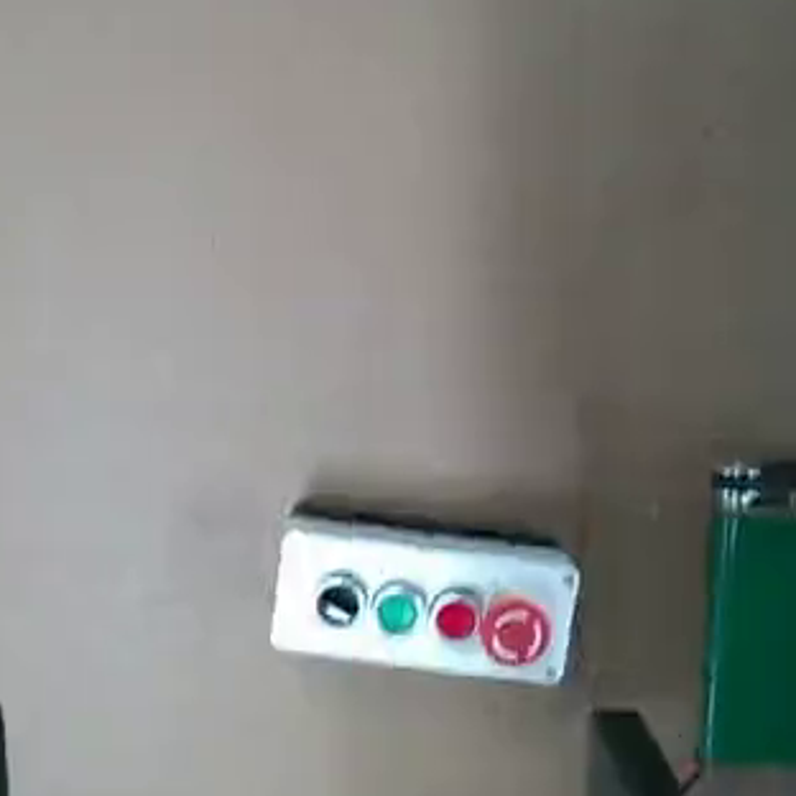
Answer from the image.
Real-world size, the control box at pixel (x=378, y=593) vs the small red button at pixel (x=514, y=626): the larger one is the control box.
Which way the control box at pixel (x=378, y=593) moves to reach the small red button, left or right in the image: right.
